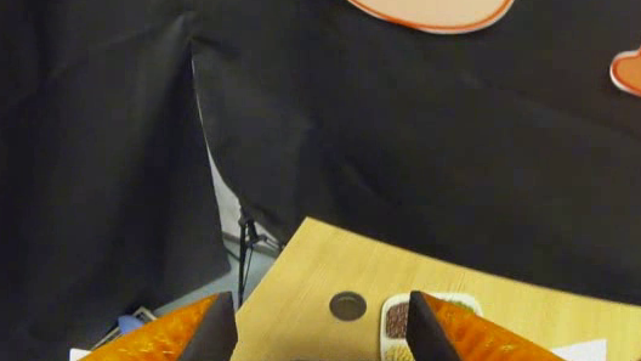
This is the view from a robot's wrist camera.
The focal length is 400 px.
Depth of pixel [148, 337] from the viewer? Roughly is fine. 112 mm
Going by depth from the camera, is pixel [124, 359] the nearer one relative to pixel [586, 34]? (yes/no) yes
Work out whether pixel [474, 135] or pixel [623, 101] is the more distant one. pixel [474, 135]
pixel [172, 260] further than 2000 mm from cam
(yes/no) no
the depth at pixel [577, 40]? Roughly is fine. 362 mm
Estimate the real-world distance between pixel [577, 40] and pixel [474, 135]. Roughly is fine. 223 mm
